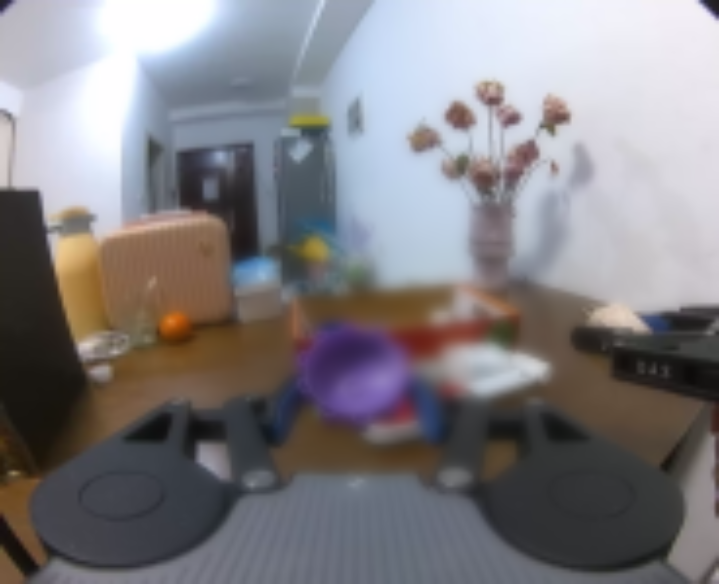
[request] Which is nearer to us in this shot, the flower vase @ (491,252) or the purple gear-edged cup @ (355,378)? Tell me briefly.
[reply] Closer: the purple gear-edged cup
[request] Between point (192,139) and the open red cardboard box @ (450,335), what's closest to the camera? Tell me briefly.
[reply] The open red cardboard box @ (450,335), I think.
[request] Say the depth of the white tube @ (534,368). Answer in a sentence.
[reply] I'd say 0.384m.
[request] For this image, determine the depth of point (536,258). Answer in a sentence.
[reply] The depth is 0.942m.
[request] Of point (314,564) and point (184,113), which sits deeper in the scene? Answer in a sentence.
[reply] That would be point (184,113).
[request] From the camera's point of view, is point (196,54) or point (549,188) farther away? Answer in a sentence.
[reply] Point (196,54) lies farther out.
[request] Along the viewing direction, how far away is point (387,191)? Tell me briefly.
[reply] Approximately 2.008m.
